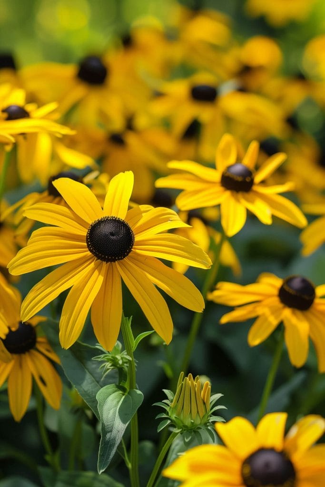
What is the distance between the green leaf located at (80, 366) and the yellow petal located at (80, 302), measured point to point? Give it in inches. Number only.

1.6

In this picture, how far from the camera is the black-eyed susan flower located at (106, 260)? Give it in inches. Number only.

15.2

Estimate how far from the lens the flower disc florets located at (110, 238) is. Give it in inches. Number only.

15.2

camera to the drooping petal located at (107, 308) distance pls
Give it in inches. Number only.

14.9

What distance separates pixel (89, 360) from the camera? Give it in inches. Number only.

16.2

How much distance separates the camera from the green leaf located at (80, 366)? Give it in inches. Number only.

16.0

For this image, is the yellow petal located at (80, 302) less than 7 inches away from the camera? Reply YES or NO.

NO

